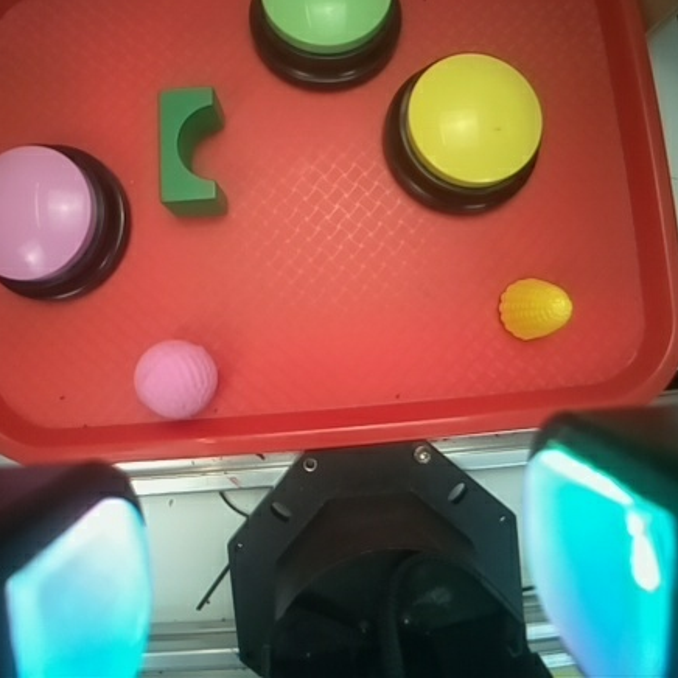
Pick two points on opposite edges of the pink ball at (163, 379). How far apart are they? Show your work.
True span ≈ 3.9 cm
Endpoints: (134, 379), (218, 379)
Span in pixels = 218 - 134 = 84 px
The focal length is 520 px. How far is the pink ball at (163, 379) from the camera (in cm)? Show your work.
Depth = focal length * true span / span in pixels = 520 * 3.9 / 84 = 24.1 cm
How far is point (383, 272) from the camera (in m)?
0.280
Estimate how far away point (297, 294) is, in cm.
27.9
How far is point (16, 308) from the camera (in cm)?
27.5
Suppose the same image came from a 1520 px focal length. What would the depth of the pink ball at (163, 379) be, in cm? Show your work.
Depth = focal length * true span / span in pixels = 1520 * 3.9 / 84 = 70.6 cm
